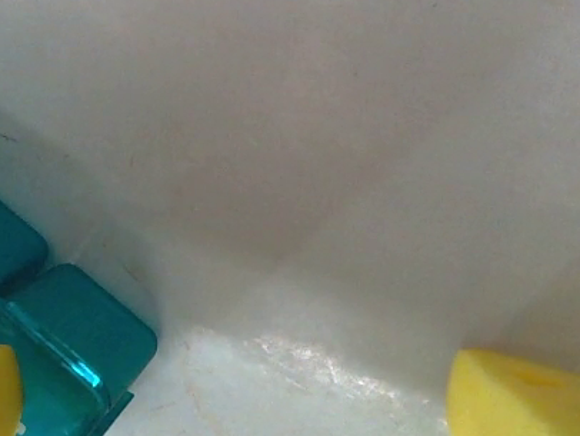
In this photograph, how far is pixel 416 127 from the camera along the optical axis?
89mm

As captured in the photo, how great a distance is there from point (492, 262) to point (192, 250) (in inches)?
1.99

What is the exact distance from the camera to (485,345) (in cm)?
9.6

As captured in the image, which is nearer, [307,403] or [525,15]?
[525,15]

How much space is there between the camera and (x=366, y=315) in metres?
0.10

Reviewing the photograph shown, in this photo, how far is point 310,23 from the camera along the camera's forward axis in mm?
87

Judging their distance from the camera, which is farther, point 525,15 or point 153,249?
point 153,249

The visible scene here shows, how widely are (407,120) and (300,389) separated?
52mm

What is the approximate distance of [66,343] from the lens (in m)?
0.09

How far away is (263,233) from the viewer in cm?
9.9

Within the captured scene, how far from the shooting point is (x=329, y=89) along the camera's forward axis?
0.294 ft

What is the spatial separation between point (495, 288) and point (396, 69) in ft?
0.12

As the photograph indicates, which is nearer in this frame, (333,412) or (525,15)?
(525,15)

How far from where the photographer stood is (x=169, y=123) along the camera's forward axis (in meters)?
0.10

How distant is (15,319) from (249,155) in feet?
0.15

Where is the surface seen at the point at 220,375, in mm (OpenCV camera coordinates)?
(-13, 30, 109)

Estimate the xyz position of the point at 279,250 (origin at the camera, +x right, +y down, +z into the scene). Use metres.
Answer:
(-0.002, 0.006, 0.099)

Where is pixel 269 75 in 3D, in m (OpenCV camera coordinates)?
(-0.003, -0.023, 0.091)

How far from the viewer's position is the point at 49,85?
0.10 metres

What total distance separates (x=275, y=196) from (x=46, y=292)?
0.04 m
